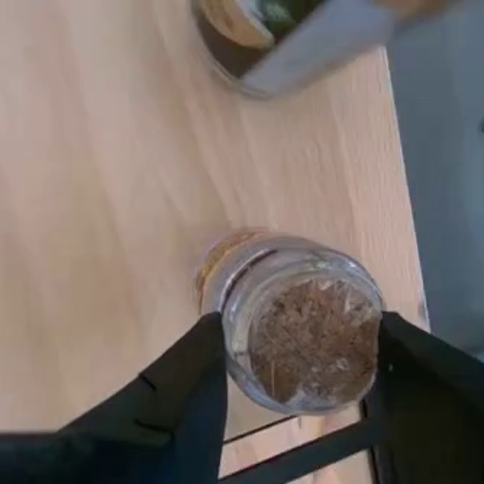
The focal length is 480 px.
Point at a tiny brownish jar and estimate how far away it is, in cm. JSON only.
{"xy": [291, 291], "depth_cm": 10.0}
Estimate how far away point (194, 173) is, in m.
0.174
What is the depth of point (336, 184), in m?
0.192
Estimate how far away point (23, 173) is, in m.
0.157
